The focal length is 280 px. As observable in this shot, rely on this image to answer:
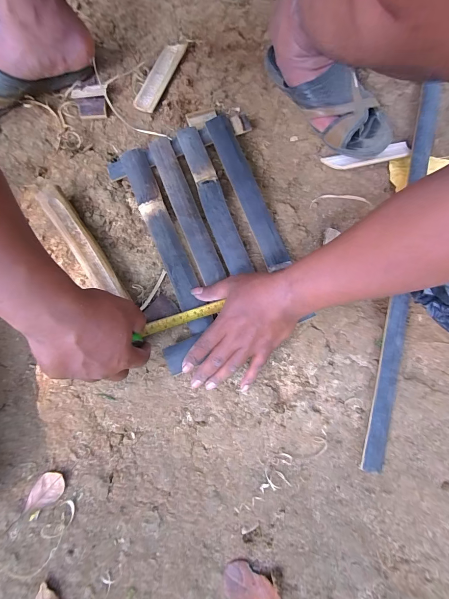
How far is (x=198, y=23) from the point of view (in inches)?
20.63

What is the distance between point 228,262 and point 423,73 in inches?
10.86

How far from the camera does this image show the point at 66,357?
0.886 feet

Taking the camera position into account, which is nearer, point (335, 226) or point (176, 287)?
point (176, 287)

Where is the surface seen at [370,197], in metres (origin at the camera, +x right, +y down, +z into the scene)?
(0.232, -0.162, 0.453)

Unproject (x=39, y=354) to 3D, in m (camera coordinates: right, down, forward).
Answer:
(-0.174, 0.051, 0.268)

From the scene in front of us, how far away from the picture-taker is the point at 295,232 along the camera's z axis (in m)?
0.439

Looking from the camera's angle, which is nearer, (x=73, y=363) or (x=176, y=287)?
(x=73, y=363)

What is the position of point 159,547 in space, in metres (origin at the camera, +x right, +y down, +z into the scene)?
(-0.081, 0.308, 0.353)

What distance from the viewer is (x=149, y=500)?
362 millimetres

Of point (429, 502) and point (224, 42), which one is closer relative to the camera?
point (429, 502)

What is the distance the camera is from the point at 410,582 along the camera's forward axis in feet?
1.139

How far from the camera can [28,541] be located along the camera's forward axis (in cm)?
35.0

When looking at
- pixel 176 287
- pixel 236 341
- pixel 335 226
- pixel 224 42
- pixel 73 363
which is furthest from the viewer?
pixel 224 42

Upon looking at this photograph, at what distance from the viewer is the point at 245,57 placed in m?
0.516

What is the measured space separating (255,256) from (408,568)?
0.444 m

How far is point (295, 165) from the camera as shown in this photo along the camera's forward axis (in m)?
0.465

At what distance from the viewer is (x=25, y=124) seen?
46.9 cm

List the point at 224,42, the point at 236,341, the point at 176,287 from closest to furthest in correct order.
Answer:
the point at 236,341, the point at 176,287, the point at 224,42

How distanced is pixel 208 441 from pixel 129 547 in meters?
0.154

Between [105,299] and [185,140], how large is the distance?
30.5 centimetres

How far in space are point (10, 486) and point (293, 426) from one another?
1.220 feet

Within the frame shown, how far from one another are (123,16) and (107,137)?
0.247 m
